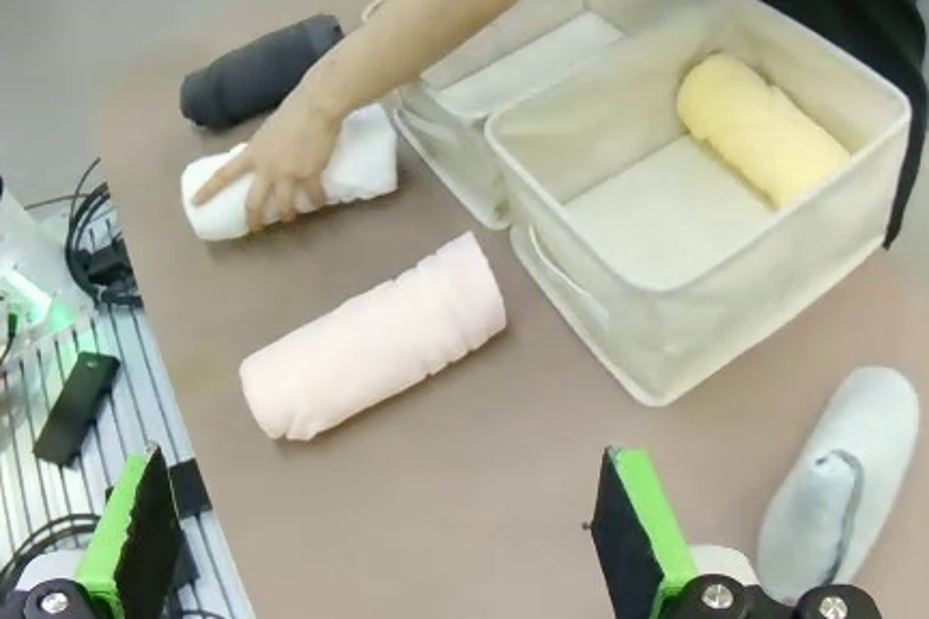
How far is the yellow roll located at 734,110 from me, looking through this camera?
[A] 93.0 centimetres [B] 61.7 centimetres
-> B
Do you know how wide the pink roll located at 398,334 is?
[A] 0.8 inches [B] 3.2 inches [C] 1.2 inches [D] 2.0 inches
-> B
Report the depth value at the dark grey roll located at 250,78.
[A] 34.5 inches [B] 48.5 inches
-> A
